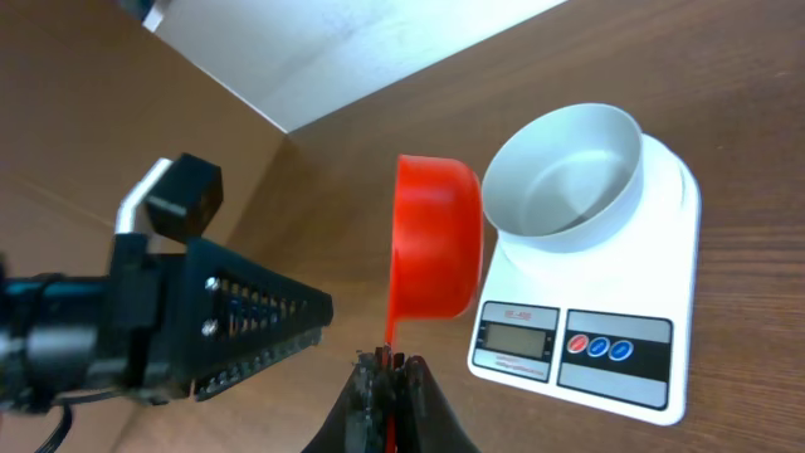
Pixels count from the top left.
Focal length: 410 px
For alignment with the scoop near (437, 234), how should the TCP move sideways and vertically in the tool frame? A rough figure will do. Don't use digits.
Zero inches right; one inch up.
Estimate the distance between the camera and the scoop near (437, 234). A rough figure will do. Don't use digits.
Four inches.
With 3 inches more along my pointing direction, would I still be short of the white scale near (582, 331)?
Yes.
